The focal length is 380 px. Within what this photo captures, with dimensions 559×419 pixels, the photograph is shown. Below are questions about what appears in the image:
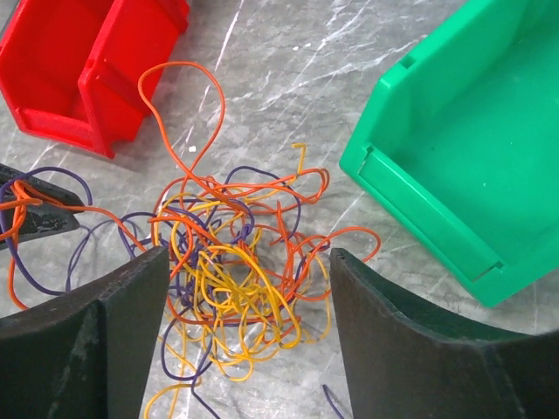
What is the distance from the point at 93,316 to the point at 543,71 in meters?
0.299

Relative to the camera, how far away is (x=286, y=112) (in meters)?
0.306

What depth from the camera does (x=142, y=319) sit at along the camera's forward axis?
0.373 feet

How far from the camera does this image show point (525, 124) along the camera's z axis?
0.821ft

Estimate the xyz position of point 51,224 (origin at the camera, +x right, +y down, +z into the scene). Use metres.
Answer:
(-0.107, 0.007, 0.172)

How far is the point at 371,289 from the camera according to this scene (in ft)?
0.322

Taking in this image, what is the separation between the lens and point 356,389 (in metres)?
0.106

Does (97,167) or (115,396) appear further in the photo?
(97,167)

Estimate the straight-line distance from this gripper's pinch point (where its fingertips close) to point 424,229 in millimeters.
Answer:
119

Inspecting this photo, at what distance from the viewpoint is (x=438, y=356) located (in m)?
0.057

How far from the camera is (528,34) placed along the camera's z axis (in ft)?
0.847

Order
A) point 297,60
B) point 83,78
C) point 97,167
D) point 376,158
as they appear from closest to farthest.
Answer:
point 376,158, point 83,78, point 297,60, point 97,167

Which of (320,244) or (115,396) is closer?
(115,396)

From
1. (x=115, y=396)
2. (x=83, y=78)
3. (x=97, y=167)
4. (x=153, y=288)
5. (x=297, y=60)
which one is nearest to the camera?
(x=115, y=396)

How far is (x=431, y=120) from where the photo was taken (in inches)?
10.45

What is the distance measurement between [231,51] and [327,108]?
110 mm

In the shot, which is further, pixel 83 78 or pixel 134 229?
pixel 134 229

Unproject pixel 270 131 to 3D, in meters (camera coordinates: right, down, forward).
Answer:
(-0.008, -0.063, 0.306)

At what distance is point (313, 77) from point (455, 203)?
0.481 feet

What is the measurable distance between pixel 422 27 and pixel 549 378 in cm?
30.6

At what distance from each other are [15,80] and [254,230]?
258 millimetres

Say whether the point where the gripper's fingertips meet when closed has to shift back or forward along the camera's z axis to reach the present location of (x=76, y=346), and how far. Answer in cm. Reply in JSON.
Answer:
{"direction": "back", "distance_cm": 7.5}

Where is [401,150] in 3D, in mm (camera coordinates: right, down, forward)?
(84, -41, 267)

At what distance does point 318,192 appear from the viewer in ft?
0.918

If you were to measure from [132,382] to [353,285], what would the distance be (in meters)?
0.069

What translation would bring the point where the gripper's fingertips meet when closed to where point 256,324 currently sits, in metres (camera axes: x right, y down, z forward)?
(-0.004, 0.063, 0.117)

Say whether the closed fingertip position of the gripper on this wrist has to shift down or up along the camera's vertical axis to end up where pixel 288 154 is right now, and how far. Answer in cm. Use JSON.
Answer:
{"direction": "up", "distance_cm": 6.1}
